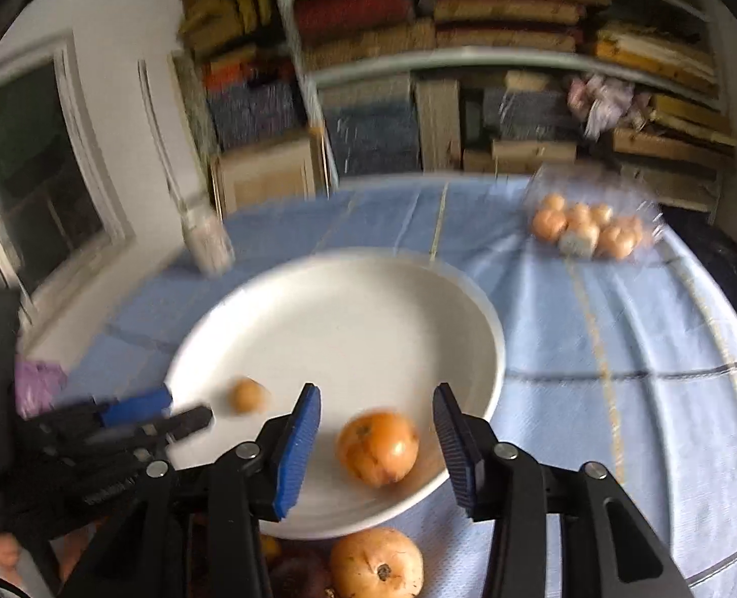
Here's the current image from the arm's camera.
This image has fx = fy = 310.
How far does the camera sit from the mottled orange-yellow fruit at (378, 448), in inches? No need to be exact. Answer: 5 in.
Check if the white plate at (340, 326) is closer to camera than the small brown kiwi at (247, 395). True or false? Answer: False.
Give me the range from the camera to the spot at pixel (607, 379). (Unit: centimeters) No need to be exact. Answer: 17 cm.
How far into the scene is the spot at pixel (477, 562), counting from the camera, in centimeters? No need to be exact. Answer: 11 cm.
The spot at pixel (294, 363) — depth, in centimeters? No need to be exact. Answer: 25 cm.
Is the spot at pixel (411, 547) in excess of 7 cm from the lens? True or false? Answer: True.
